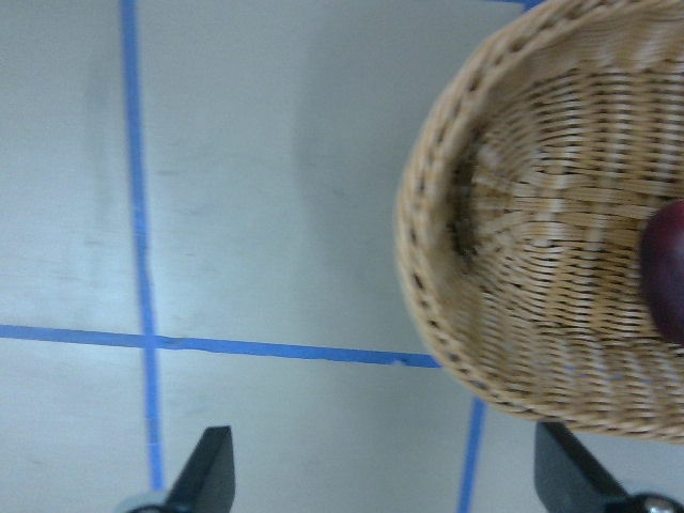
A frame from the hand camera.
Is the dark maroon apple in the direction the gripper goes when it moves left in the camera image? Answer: no
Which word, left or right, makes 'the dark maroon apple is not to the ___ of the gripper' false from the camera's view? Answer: right
